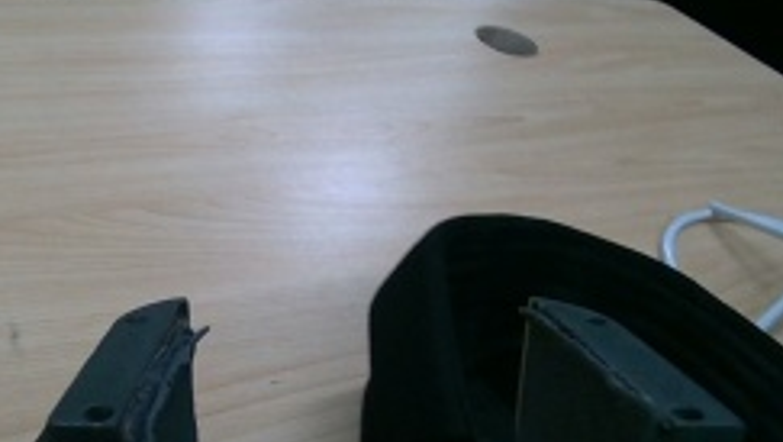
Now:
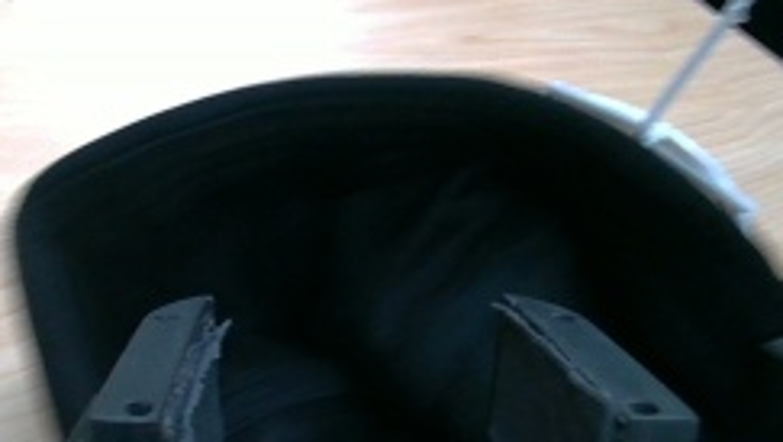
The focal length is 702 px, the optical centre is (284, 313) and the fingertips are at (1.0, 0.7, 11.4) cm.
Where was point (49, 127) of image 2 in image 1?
[267, 241]
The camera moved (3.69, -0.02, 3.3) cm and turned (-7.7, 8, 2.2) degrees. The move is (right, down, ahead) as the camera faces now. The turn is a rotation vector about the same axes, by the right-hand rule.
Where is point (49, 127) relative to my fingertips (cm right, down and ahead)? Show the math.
In image 1: (267, 241)
Lens distortion: small
Corrected for the turn = (267, 241) rotated by (7.7, -8, -2.2) degrees = (162, 145)
Disparity in x = 162 - 49 = 113 px
Pixels from centre = 162 - 284 = -122 px
Depth = (focal length × move right - pixels from centre × move ahead) / disparity = (702 × 3.69 - (-122) × 3.3) / 113 = (2590.38 - (-402.6)) / 113 = 2992.98 / 113 = 26.5 cm
Right of the camera = (x - centre x) × depth / focal length = (49 - 284) × 26.5 / 702 = -8.9 cm
Down from the camera = (y - centre y) × depth / focal length = (127 - 313) × 26.5 / 702 = -7.0 cm
Offset = (right, down, depth) - fingertips = (-8.9, -7.0, 26.5) - (1.0, 0.7, 11.4) = (-9.9, -7.7, 15.1) cm
Between the fingers? no
